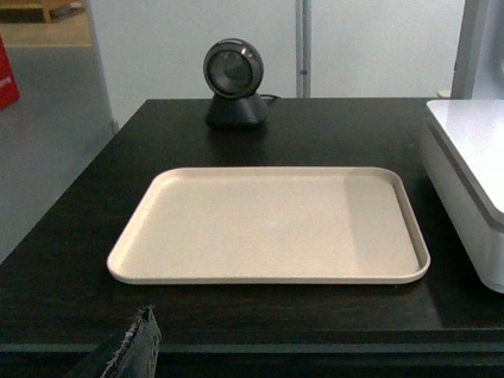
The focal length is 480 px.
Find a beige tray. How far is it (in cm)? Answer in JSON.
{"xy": [245, 225], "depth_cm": 51.7}
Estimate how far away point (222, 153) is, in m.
0.678
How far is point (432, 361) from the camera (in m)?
0.396
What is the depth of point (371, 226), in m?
0.509
